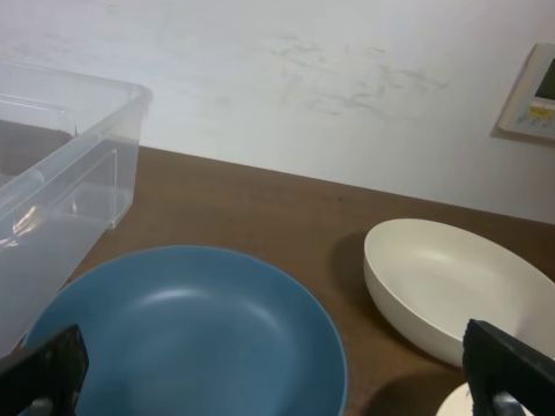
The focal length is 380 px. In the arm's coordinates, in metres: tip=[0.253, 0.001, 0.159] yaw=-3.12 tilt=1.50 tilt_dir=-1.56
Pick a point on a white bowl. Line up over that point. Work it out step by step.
White bowl: pixel (445, 277)
Spot straight below the gripper: below the image
Gap right in the image ≈ 0.237 m
Gap up in the image ≈ 0.277 m
Image right, in the arm's axes = (cos(yaw), sin(yaw)) = (cos(-3.12), sin(-3.12)) = (-1.000, -0.022)
Image up, in the arm's axes = (-sin(yaw), cos(yaw)) = (0.022, -1.000)
Move = gap right · image right + gap up · image up = 0.237 · (-1.000, -0.022) + 0.277 · (0.022, -1.000) = (-0.231, -0.282) m
Goal = tip + move = (0.253, 0.001) + (-0.231, -0.282) = (0.022, -0.281) m
Distance to move = √((-0.231)² + (-0.282)²) = 0.365 m
Lined up before moving (within 0.02 m)? 0.365 ≥ 0.02, so no
